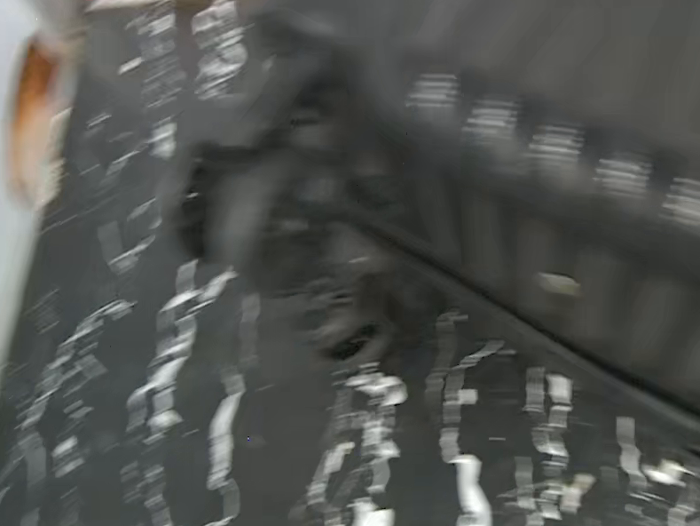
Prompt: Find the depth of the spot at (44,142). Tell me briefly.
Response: Maybe 55.5 cm.

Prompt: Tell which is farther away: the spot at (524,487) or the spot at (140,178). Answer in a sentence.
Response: My answer is the spot at (140,178).

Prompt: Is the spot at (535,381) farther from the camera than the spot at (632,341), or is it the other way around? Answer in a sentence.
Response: The spot at (535,381), it's more distant.

